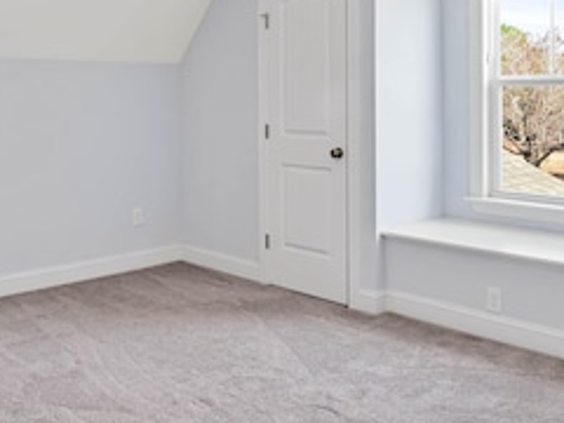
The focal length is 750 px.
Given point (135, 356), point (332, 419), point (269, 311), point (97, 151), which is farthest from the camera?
point (97, 151)

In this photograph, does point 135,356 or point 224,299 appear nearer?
point 135,356

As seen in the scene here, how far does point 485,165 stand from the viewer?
450cm

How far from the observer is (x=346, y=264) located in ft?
14.9

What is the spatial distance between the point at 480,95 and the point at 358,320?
1.53 m

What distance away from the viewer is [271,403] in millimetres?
3223

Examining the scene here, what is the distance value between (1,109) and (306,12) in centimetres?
208

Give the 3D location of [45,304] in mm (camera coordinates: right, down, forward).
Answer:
(-1453, 554, 4745)

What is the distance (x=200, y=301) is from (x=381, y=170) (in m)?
1.41

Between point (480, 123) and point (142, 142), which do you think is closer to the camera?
point (480, 123)

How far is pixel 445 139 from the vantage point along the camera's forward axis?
15.3 ft

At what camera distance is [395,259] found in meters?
4.35

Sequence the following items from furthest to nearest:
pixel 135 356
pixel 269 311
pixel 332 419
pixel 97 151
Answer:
pixel 97 151, pixel 269 311, pixel 135 356, pixel 332 419

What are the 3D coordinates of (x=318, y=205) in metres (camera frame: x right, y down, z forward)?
(0.23, -0.05, 4.69)

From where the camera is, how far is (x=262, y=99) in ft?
16.4

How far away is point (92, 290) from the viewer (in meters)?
5.07

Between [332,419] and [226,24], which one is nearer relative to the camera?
[332,419]

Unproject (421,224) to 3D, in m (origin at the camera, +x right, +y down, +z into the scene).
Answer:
(0.85, 0.07, 4.50)

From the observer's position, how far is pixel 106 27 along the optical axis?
5067 millimetres

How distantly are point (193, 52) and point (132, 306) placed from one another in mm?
2012

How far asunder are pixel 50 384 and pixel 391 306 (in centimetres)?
192

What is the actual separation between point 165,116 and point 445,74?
221cm

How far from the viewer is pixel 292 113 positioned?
4.79 m
